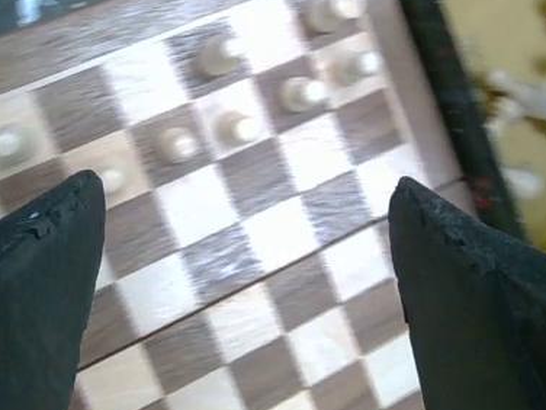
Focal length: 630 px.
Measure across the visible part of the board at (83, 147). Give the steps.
Physical size ≈ 14.2 cm
Opposite edges: (41, 25), (149, 334)
Size in the image = √((149 − 41)² + (334 − 25)²) = 327 px
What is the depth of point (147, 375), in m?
0.276
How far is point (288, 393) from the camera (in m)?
0.294
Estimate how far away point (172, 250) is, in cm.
27.9
